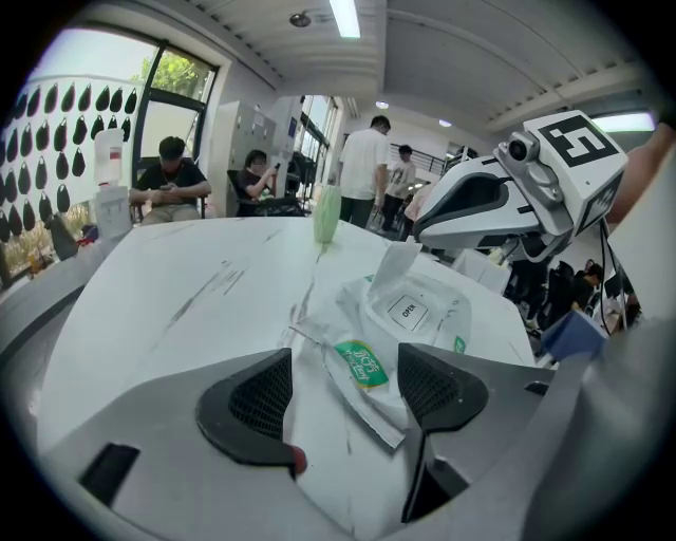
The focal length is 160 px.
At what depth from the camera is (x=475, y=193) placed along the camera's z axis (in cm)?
12.0

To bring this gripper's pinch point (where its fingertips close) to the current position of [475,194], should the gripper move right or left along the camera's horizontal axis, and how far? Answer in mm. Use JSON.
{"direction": "right", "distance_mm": 122}

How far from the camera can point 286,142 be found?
9.473ft

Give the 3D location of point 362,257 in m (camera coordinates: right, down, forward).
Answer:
(0.044, -0.026, 0.337)

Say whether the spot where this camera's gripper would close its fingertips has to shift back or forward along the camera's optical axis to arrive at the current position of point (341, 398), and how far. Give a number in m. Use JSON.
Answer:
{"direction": "back", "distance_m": 0.023}

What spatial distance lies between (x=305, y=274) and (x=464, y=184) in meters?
0.215

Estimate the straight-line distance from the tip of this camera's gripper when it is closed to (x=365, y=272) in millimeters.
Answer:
178

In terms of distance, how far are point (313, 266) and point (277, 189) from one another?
2966 millimetres

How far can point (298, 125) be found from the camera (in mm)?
2987

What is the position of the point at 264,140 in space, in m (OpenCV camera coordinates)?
(-1.143, -1.920, 1.844)

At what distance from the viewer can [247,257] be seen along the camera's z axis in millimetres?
227

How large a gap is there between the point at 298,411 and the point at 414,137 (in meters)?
7.622

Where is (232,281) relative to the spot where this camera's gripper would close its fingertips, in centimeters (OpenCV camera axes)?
(-13.8, -3.9, 5.9)

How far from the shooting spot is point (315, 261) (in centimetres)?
26.9

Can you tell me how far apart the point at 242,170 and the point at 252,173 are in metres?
0.125

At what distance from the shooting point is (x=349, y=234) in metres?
0.491

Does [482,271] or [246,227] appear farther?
[482,271]

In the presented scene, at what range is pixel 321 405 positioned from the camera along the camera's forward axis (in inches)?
3.14

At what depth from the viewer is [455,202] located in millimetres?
124

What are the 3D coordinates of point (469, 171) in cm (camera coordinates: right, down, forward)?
(11.9, -9.1, 11.1)

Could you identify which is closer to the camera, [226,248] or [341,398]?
[341,398]

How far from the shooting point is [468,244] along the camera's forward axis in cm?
11.1

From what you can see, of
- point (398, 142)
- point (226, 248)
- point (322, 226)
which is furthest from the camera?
point (398, 142)

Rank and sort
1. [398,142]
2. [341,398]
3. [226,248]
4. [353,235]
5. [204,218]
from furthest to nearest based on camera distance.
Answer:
1. [398,142]
2. [204,218]
3. [353,235]
4. [226,248]
5. [341,398]

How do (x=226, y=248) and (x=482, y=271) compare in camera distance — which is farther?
(x=482, y=271)

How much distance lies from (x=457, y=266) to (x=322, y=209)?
2018 mm
